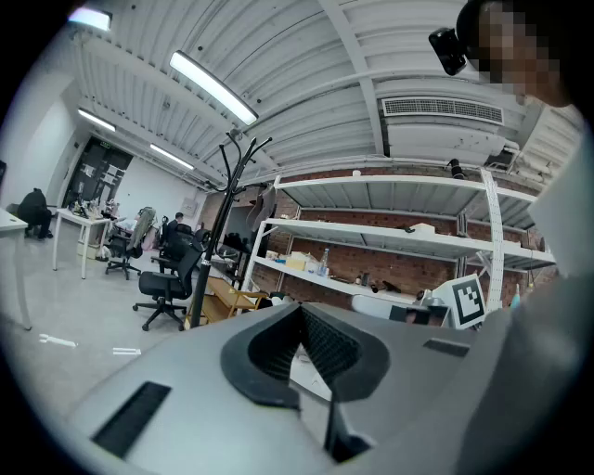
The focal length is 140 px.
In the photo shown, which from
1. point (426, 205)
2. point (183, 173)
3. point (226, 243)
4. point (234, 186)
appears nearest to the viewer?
point (234, 186)

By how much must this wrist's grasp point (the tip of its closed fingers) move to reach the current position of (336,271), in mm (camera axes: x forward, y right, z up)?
(1462, 441, -361)

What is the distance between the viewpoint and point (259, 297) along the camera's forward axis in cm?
106.9

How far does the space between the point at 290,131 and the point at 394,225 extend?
1.930 metres

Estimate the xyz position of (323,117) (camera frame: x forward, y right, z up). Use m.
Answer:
(1.460, 0.327, 1.517)

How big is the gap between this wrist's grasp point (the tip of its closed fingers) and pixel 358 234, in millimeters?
1098

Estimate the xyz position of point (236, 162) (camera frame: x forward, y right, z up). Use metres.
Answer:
(2.866, -1.420, 1.688)

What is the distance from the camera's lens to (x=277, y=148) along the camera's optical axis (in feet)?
7.354

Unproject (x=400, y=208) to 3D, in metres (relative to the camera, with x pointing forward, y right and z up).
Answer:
(1.268, 1.078, 0.291)

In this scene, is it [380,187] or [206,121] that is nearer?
[380,187]

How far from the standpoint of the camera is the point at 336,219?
174.6 centimetres

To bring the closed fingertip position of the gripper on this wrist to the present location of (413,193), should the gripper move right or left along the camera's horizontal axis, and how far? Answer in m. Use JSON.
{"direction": "right", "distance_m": 0.974}

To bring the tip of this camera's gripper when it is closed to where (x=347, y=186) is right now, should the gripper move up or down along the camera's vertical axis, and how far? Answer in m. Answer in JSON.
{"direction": "up", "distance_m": 0.505}

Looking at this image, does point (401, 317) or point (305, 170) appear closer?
point (401, 317)

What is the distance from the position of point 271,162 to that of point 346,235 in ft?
7.242

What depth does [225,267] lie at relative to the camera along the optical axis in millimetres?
1982

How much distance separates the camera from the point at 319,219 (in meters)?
1.868

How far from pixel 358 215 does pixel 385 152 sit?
3.372 feet

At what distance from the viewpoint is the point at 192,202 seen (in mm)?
3946

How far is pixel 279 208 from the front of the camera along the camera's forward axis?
7.616ft

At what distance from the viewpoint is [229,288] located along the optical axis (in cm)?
129.7

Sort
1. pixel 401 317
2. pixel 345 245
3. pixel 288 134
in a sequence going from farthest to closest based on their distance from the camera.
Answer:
pixel 288 134
pixel 345 245
pixel 401 317

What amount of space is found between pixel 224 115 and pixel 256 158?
96.1 cm

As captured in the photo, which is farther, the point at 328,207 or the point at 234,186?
the point at 328,207

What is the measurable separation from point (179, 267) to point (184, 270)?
22.8 cm

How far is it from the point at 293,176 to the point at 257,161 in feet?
3.072

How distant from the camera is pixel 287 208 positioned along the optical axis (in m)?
2.237
